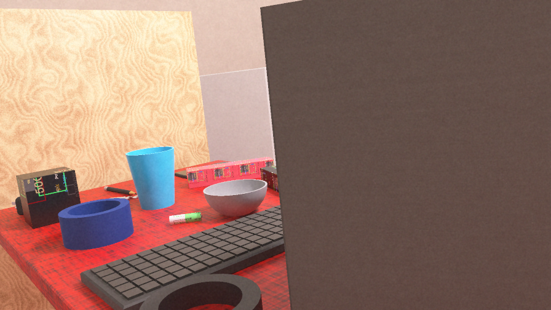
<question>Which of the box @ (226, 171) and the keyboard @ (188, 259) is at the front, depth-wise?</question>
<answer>keyboard</answer>
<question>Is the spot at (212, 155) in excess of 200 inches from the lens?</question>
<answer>No.</answer>
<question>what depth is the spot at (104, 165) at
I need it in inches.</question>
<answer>45.4</answer>
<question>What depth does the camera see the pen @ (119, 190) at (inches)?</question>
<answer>38.8</answer>
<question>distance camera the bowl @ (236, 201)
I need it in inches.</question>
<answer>27.8</answer>
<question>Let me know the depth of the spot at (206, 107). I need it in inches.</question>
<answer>90.5</answer>
